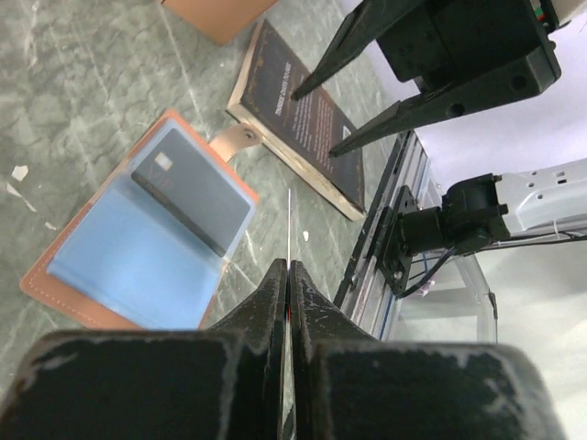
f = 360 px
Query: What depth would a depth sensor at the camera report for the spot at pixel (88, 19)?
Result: Approximately 237 millimeters.
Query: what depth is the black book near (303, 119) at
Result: Approximately 389 millimeters.
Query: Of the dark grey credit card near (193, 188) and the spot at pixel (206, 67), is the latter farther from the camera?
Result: Yep.
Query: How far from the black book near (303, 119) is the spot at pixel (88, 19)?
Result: Approximately 213 millimeters.
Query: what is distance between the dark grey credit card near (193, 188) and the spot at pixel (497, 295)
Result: Approximately 1121 millimeters.
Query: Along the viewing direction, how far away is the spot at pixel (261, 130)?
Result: Approximately 335 millimeters.
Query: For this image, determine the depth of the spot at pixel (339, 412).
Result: Approximately 33 millimeters.
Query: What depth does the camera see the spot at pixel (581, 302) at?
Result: Approximately 993 millimeters.
